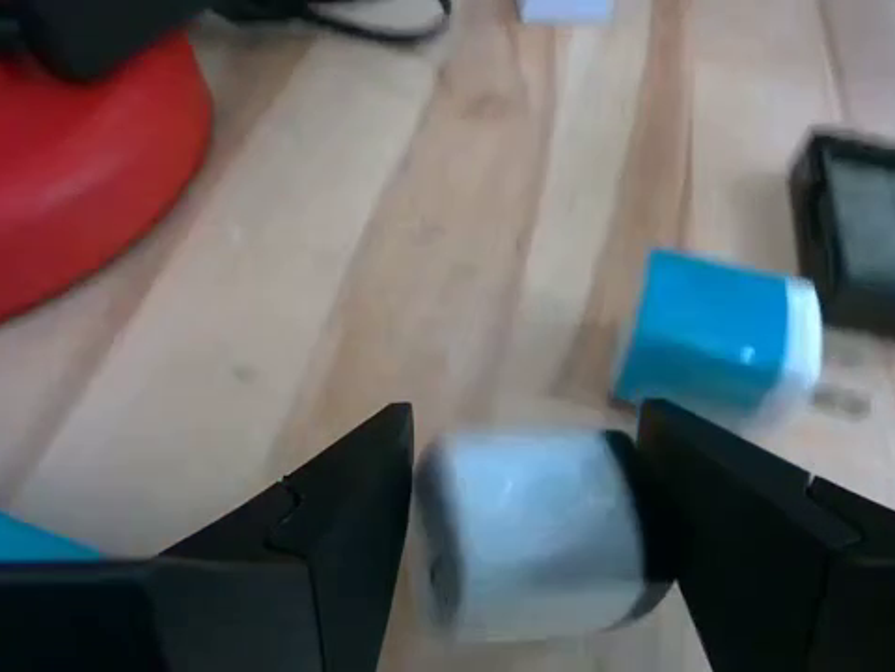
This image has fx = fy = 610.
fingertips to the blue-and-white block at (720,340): Right 34 mm, up 14 mm and forward 11 mm.
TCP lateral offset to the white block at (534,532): Left 4 mm.
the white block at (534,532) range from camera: 87 mm.
